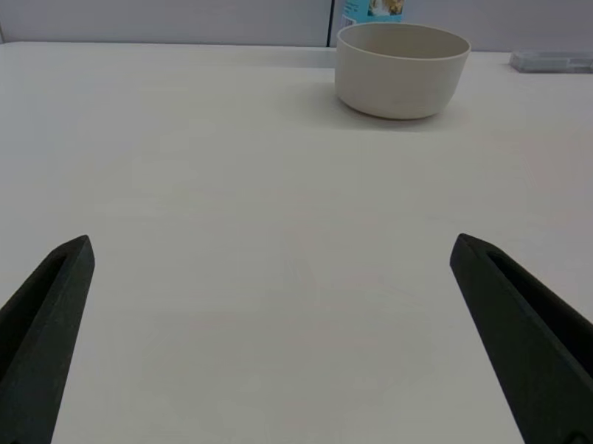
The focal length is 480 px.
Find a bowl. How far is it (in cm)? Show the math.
Pixel: (401, 60)
Edges: (336, 67), (460, 74)
Span in the image = √((460 - 336)² + (74 - 67)²) = 124 px
Physical span ≈ 10.3 cm
Distance from the camera = focal length × physical span / span in the image = 480 × 10.3 / 124 = 39.9 cm
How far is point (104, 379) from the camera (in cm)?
21.1
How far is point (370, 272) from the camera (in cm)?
26.7
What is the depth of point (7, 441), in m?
0.072
